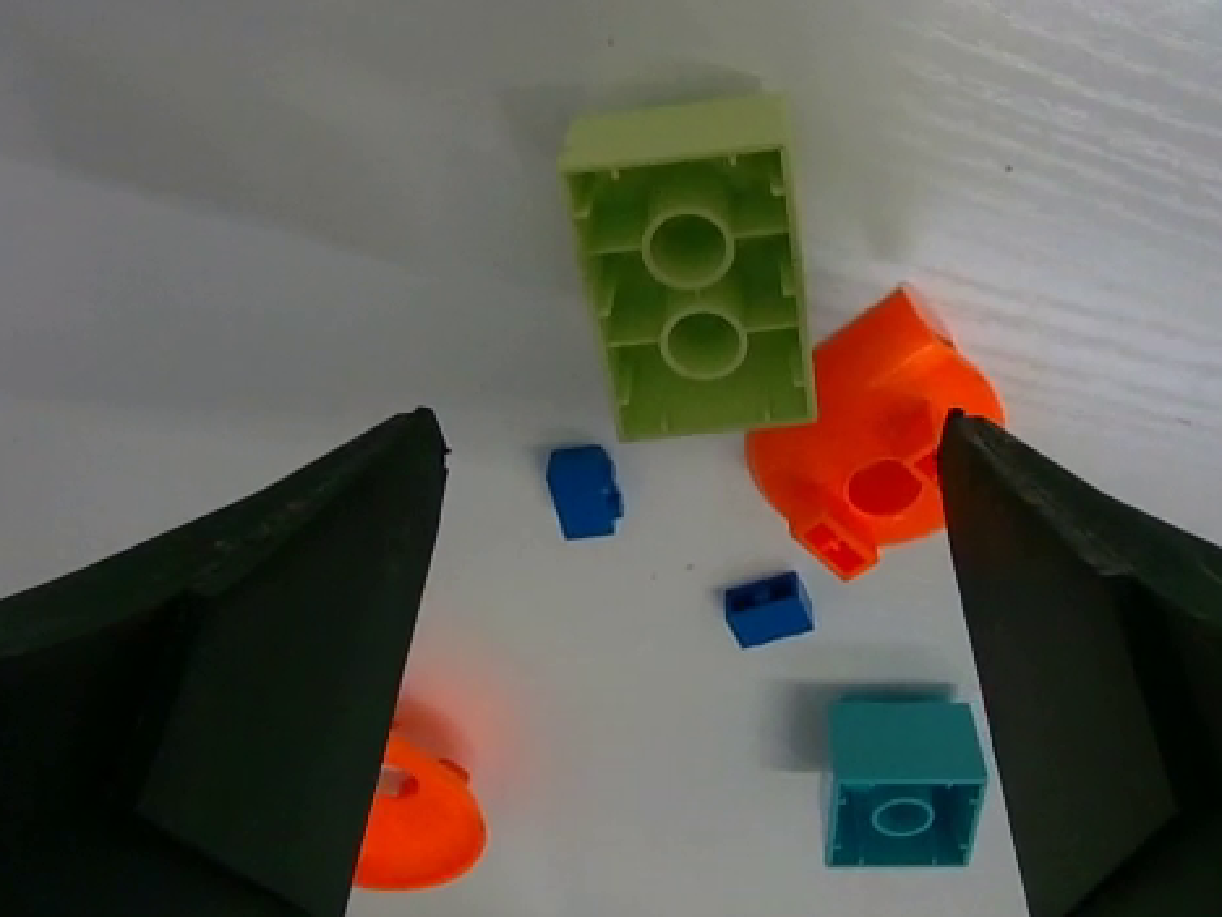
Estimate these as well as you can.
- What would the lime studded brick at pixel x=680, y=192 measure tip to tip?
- roughly 4.9 cm
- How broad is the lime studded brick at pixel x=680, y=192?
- roughly 3.1 cm
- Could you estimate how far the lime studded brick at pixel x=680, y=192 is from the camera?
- roughly 14.3 cm
